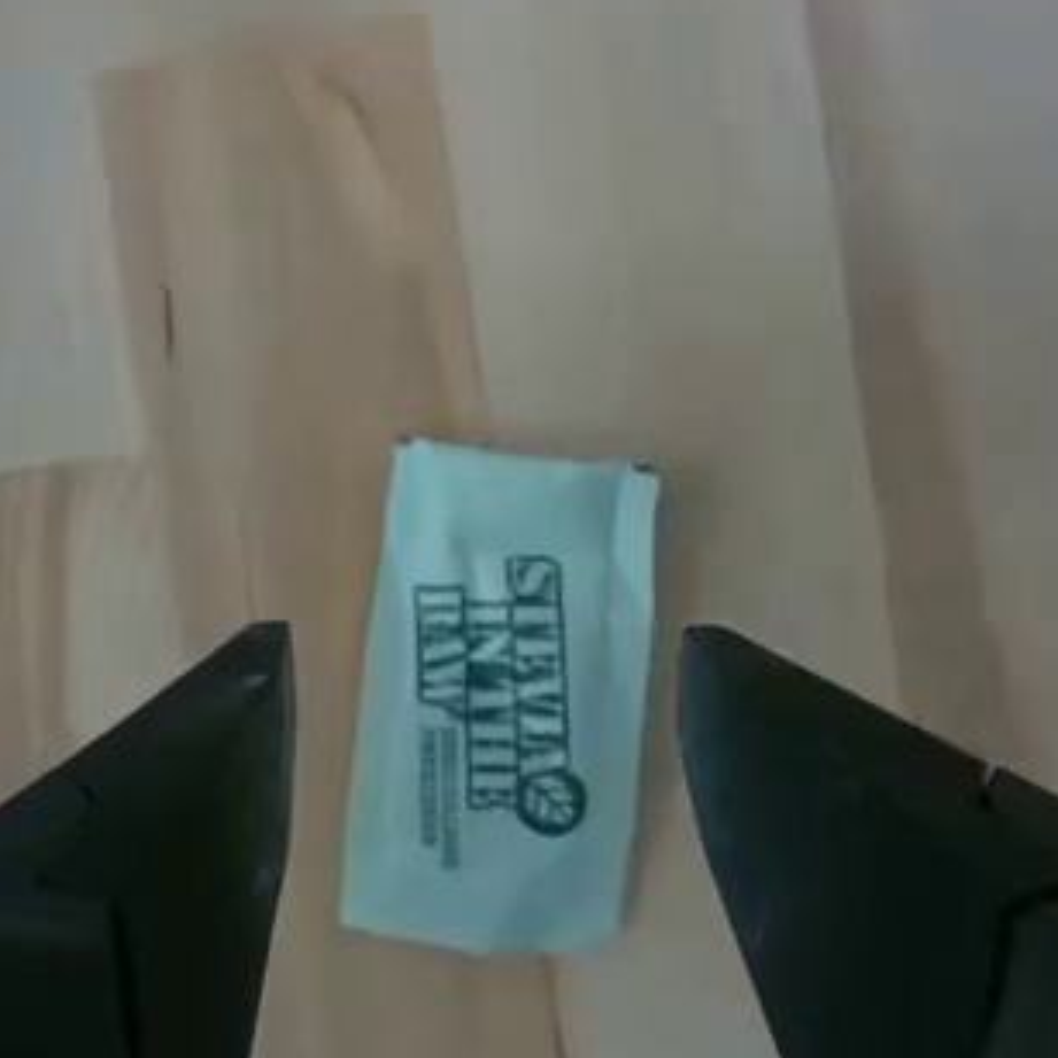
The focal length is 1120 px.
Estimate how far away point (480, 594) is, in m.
0.137
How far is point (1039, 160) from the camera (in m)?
0.127
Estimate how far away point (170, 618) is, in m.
0.144
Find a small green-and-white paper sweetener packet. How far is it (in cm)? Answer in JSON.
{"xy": [511, 604], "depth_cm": 13.6}
